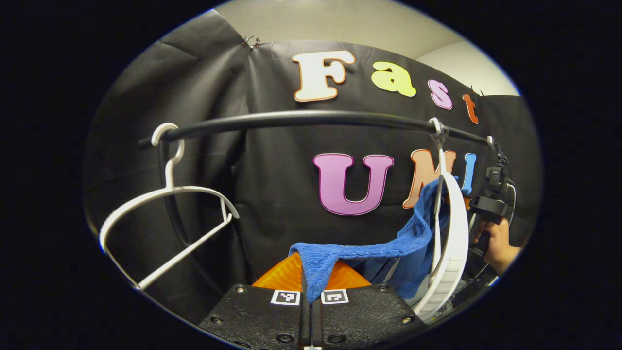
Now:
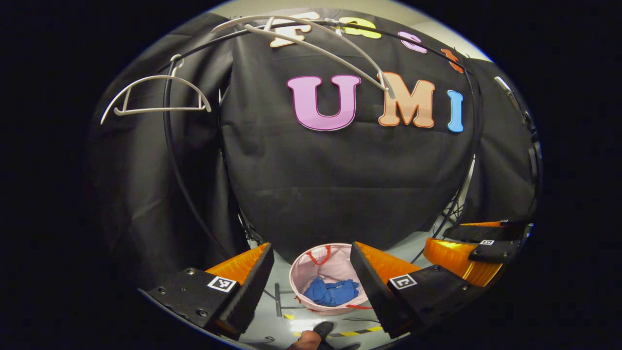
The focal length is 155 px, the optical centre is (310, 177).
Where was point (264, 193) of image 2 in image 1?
hidden
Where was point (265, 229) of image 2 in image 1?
hidden
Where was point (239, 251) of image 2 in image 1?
hidden
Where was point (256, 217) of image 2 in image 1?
hidden
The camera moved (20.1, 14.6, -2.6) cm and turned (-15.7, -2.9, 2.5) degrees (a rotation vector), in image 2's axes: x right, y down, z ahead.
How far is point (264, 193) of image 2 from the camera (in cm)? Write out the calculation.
Same point in image 1: hidden, so can't triangulate
Depth by eye ≈ 72.0 cm
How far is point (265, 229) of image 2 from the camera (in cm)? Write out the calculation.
Same point in image 1: hidden, so can't triangulate
Depth by eye ≈ 81.5 cm
